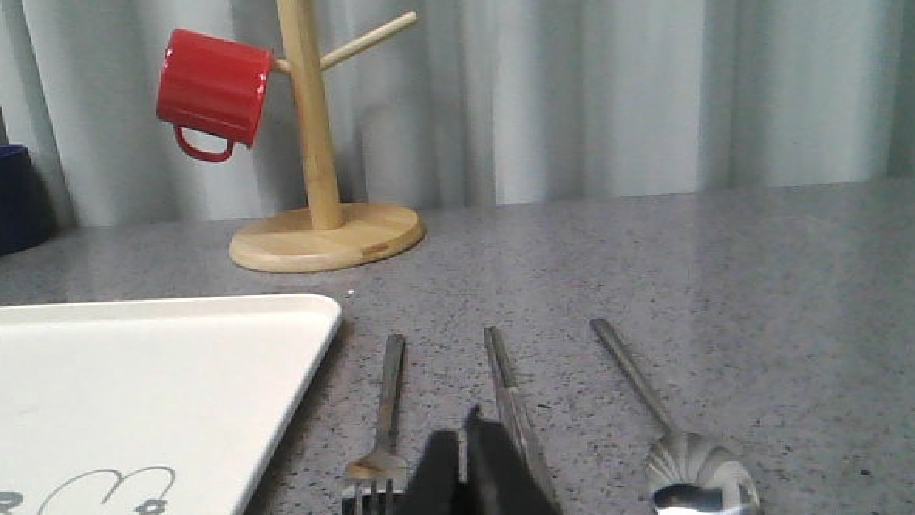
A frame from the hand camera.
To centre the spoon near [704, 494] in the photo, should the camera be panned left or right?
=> Right
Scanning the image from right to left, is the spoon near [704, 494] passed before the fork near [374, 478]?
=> Yes
